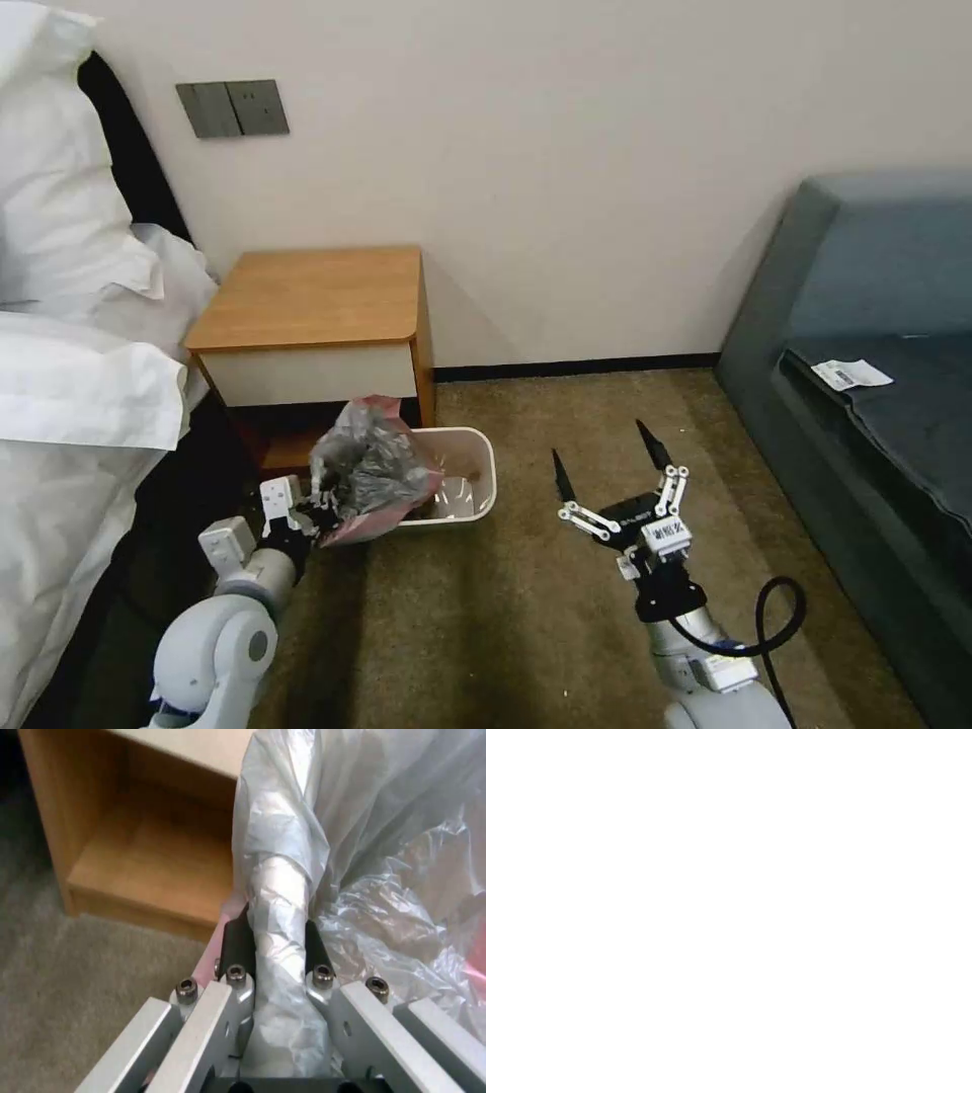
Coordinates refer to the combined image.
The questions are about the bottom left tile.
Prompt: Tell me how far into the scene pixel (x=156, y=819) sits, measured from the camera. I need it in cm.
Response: Depth: 54.5 centimeters.

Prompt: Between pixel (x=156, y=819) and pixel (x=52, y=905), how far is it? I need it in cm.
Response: The distance is about 23.6 centimeters.

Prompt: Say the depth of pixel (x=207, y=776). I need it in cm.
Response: Approximately 60.3 centimeters.

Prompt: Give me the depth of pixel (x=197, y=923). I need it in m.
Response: 0.458 meters or so.

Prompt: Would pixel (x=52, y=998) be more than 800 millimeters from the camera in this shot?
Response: No

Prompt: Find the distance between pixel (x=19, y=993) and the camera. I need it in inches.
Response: I'd estimate 14.6 inches.

